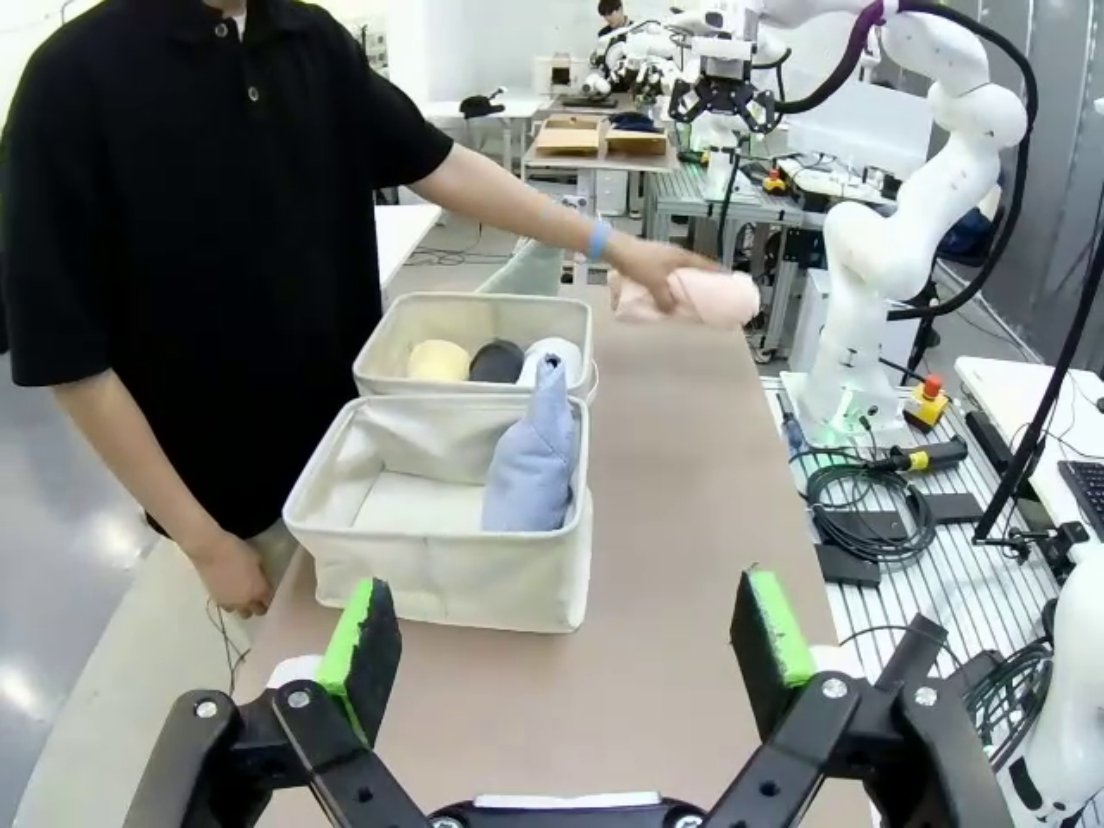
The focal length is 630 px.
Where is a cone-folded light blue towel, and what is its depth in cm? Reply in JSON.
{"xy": [535, 461], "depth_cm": 62.0}
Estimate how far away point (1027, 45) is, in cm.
238.9
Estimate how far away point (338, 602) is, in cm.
60.4
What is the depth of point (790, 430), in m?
1.083
